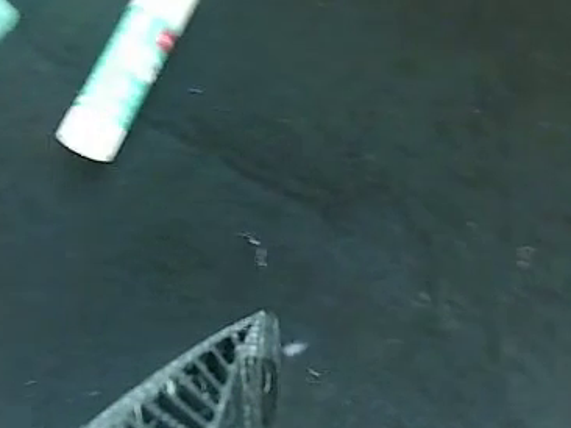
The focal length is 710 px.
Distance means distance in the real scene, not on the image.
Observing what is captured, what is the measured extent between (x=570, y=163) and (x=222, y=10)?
17.0 cm

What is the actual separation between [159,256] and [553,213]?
0.157 meters

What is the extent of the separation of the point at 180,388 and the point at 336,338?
15.8 centimetres

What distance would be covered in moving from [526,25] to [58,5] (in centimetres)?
21.9

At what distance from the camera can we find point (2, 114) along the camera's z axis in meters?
0.328

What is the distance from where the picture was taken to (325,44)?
0.317 metres

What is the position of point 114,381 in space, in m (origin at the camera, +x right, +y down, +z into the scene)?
(-0.065, 0.064, 0.270)

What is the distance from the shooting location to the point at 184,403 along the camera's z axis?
10.8cm

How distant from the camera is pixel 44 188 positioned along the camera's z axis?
0.310 metres

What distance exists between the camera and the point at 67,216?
30.3 centimetres

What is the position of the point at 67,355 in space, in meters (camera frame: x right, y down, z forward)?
(-0.085, 0.055, 0.277)

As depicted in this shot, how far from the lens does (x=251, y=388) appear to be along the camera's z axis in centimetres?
12.4

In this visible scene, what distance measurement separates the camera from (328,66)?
0.313 meters

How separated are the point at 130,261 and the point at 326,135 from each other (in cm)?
9.7

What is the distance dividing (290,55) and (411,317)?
13.0 cm

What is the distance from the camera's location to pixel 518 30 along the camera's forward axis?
0.306 m

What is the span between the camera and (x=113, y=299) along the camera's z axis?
284 mm

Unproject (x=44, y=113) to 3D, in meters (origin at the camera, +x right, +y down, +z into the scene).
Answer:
(-0.109, -0.046, 0.325)
